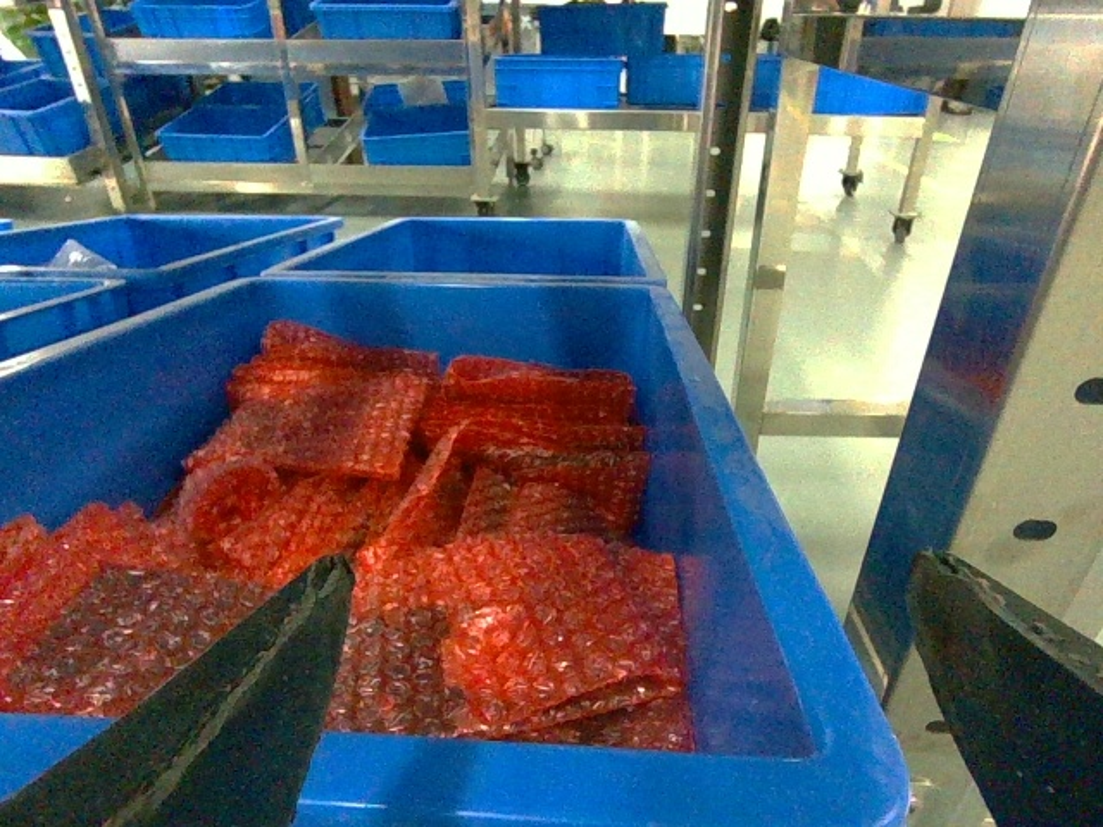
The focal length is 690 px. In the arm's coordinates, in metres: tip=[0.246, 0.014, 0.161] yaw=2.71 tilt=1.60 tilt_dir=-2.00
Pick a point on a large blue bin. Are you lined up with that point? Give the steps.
Large blue bin: pixel (824, 750)
Going straight down, the gripper lands at: (609, 780)
Gap right in the image ≈ 0.041 m
Gap up in the image ≈ 0.008 m
Image right, in the arm's axes = (cos(yaw), sin(yaw)) = (cos(2.71), sin(2.71)) = (-0.908, 0.418)
Image up, in the arm's axes = (-sin(yaw), cos(yaw)) = (-0.418, -0.908)
Move = gap right × image right + gap up × image up = 0.041 × (-0.908, 0.418) + 0.008 × (-0.418, -0.908) = (-0.041, 0.010) m
Target = tip + move = (0.246, 0.014) + (-0.041, 0.010) = (0.205, 0.024) m
Distance to move = √((-0.041)² + 0.010²) = 0.042 m
Lined up (within 0.02 m)? 0.042 ≥ 0.02, so no
